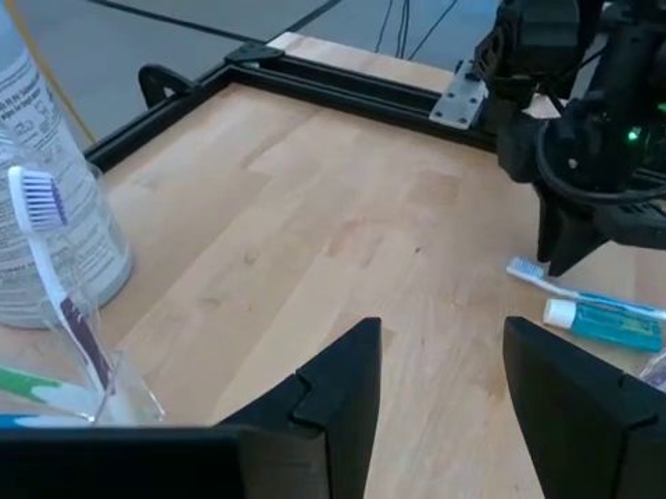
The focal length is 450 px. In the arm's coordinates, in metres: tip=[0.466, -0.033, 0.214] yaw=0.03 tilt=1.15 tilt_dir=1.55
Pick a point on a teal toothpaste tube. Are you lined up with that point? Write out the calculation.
Teal toothpaste tube: at (597, 323)
Where the gripper would land if it went straight down: below the image
Error right in the image ≈ 0.172 m
Error up in the image ≈ 0.157 m
Image right, in the arm's axes = (cos(yaw), sin(yaw)) = (cos(0.03), sin(0.03)) = (1.000, 0.030)
Image up, in the arm's axes = (-sin(yaw), cos(yaw)) = (-0.030, 1.000)
Move = error right × image right + error up × image up = 0.172 × (1.000, 0.030) + 0.157 × (-0.030, 1.000) = (0.167, 0.162) m
Target = tip + move = (0.466, -0.033) + (0.167, 0.162) = (0.633, 0.129) m
Length of the move = √(0.167² + 0.162²) = 0.233 m
Lined up (within 0.02 m)? 0.233 ≥ 0.02, so no
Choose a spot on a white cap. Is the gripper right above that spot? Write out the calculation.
White cap: at (559, 311)
Where the gripper would land if it went straight down: below the image
Error right in the image ≈ 0.144 m
Error up in the image ≈ 0.169 m
Image right, in the arm's axes = (cos(yaw), sin(yaw)) = (cos(0.03), sin(0.03)) = (1.000, 0.030)
Image up, in the arm's axes = (-sin(yaw), cos(yaw)) = (-0.030, 1.000)
Move = error right × image right + error up × image up = 0.144 × (1.000, 0.030) + 0.169 × (-0.030, 1.000) = (0.139, 0.173) m
Target = tip + move = (0.466, -0.033) + (0.139, 0.173) = (0.605, 0.140) m
Length of the move = √(0.139² + 0.173²) = 0.222 m
Lined up (within 0.02 m)? 0.222 ≥ 0.02, so no
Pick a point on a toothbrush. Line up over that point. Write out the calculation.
Toothbrush: at (523, 269)
Where the gripper would land if it went straight down: below the image
Error right in the image ≈ 0.127 m
Error up in the image ≈ 0.223 m
Image right, in the arm's axes = (cos(yaw), sin(yaw)) = (cos(0.03), sin(0.03)) = (1.000, 0.030)
Image up, in the arm's axes = (-sin(yaw), cos(yaw)) = (-0.030, 1.000)
Move = error right × image right + error up × image up = 0.127 × (1.000, 0.030) + 0.223 × (-0.030, 1.000) = (0.120, 0.227) m
Target = tip + move = (0.466, -0.033) + (0.120, 0.227) = (0.586, 0.194) m
Length of the move = √(0.120² + 0.227²) = 0.257 m
Lined up before moving (within 0.02 m)? 0.257 ≥ 0.02, so no
